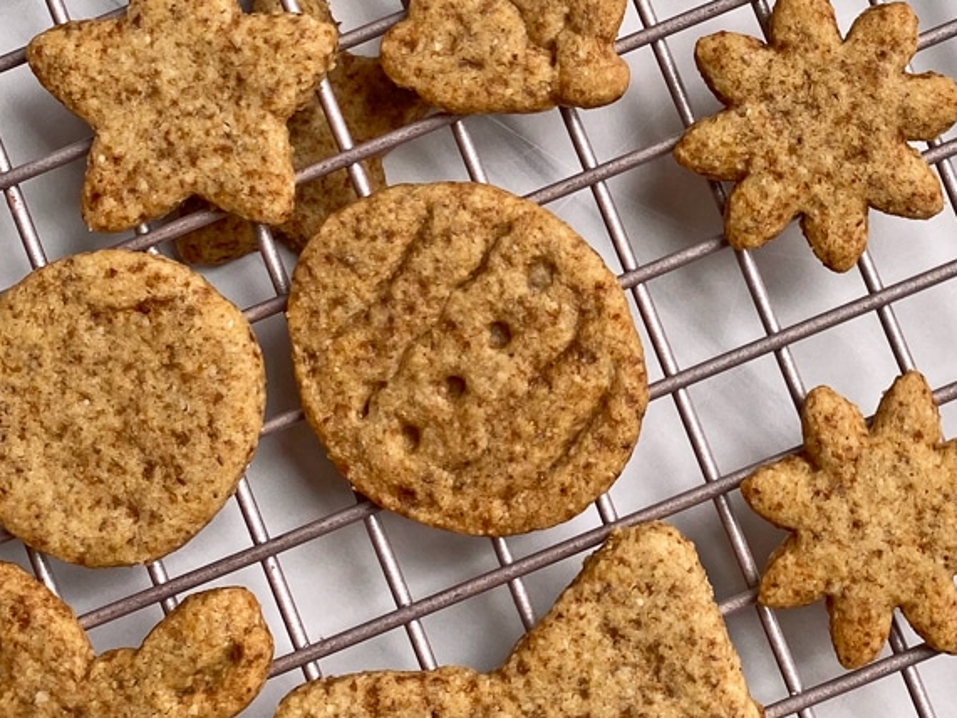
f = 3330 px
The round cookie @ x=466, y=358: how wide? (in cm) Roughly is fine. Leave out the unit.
5
